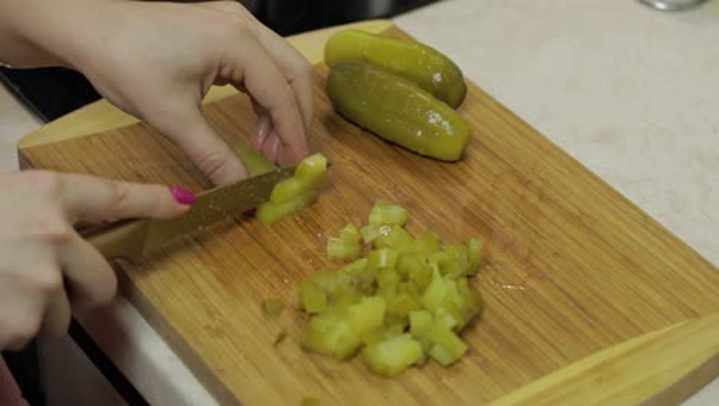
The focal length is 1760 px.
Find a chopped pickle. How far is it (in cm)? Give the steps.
Location: (392, 297)
Edge pixels: (304, 311), (477, 271)
Size in pixels = √((477 − 304)² + (311 − 271)²) = 178 px
Physical size ≈ 11.8 cm
Depth = focal length × physical size / size in pixels = 1760 × 11.8 / 178 = 116.7 cm
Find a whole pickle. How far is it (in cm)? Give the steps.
Location: (397, 111)
Edge pixels: (329, 74), (466, 146)
Size in pixels = √((466 − 329)² + (146 − 74)²) = 155 px
Physical size ≈ 11.6 cm
Depth = focal length × physical size / size in pixels = 1760 × 11.6 / 155 = 131.7 cm
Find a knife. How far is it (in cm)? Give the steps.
Location: (189, 222)
Edge pixels: (100, 251), (294, 173)
Size in pixels = √((294 − 100)² + (251 − 173)²) = 209 px
Physical size ≈ 14.3 cm
Depth = focal length × physical size / size in pixels = 1760 × 14.3 / 209 = 120.4 cm
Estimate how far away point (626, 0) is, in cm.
157.6
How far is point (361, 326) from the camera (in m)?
1.154
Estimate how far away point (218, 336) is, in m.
1.160
